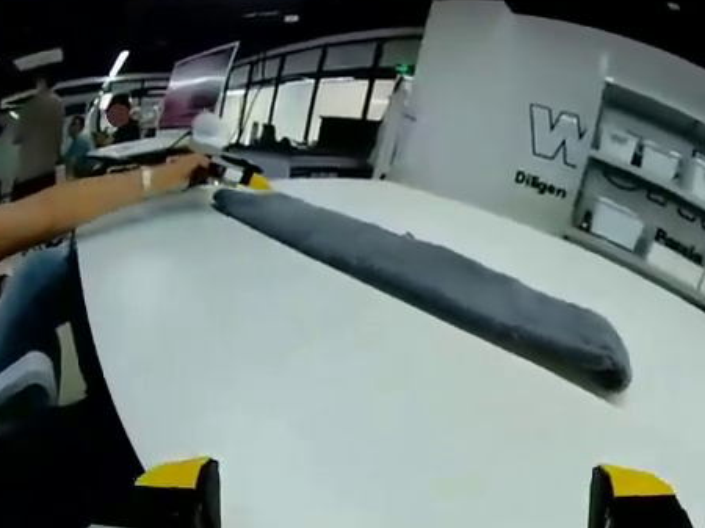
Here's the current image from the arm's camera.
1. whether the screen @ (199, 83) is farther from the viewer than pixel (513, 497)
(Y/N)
Y
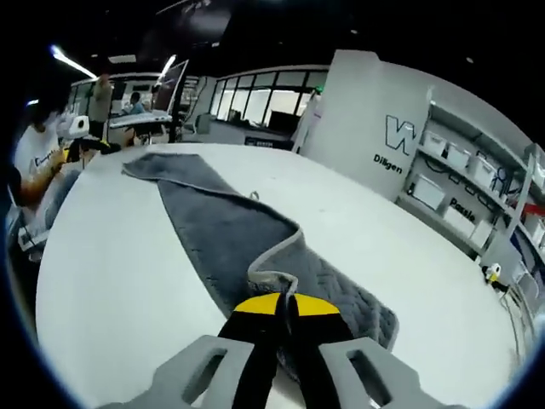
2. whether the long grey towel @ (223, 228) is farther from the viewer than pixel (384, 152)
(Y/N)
N
